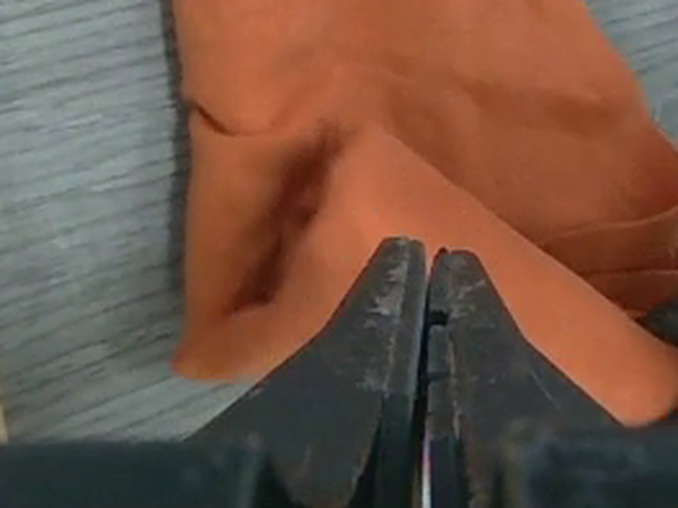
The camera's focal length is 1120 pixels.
camera range gap the point at <540, 6> over the point at <328, 437> = 14.0 centimeters
camera range gap the point at <563, 125> over the point at <442, 313> = 11.1 centimeters
the point at <460, 6> camera range = 21.6 centimeters
the point at <261, 279> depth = 20.3 centimeters
depth of the point at <114, 135> = 20.3 centimeters
